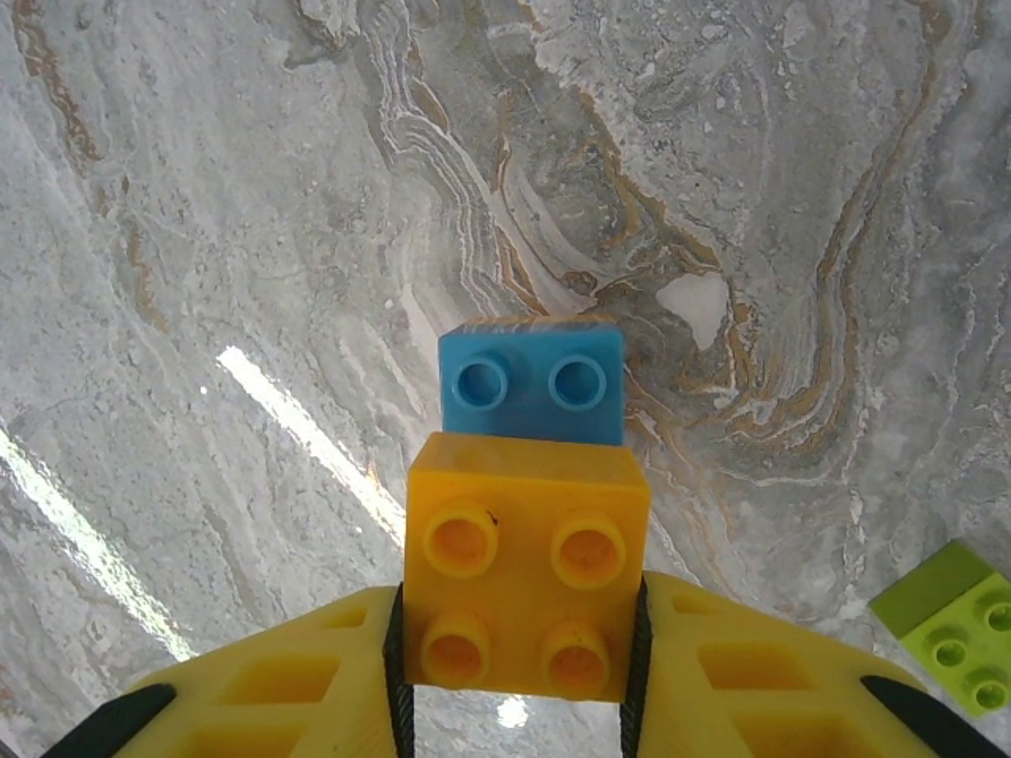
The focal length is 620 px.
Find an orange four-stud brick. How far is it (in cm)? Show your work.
Position in the image: (525, 566)
Endpoints: (512, 692), (533, 442)
Apparent size = sqrt((533 - 512)^2 + (692 - 442)^2) = 251 px
Actual size: about 3.5 cm
Distance = focal length * actual size / apparent size = 620 * 3.5 / 251 = 8.6 cm
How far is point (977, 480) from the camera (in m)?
0.175
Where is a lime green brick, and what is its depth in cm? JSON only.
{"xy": [956, 624], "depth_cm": 16.4}
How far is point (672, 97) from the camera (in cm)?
16.6
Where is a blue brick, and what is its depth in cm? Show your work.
Position in the image: (533, 379)
Endpoints: (439, 383), (623, 383)
Apparent size = 623 - 439 = 184 px
Actual size: about 3.1 cm
Distance = focal length * actual size / apparent size = 620 * 3.1 / 184 = 10.4 cm
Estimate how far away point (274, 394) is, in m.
0.193
